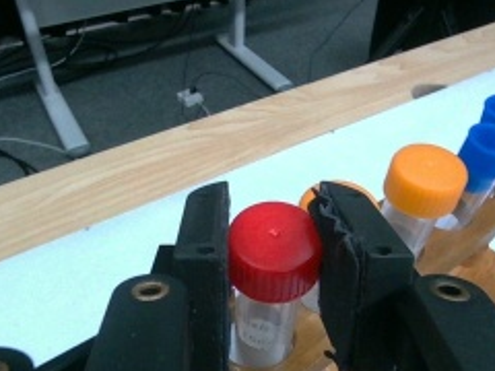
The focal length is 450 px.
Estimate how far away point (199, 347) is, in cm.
7.8
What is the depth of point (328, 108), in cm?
41.6
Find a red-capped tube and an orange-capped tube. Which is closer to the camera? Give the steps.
Red-capped tube: at (262, 324), depth ≈ 9.7 cm
Orange-capped tube: at (421, 188), depth ≈ 12.0 cm
Depths: 9.7 < 12.0
Closer: red-capped tube
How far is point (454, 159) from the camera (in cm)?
12.6
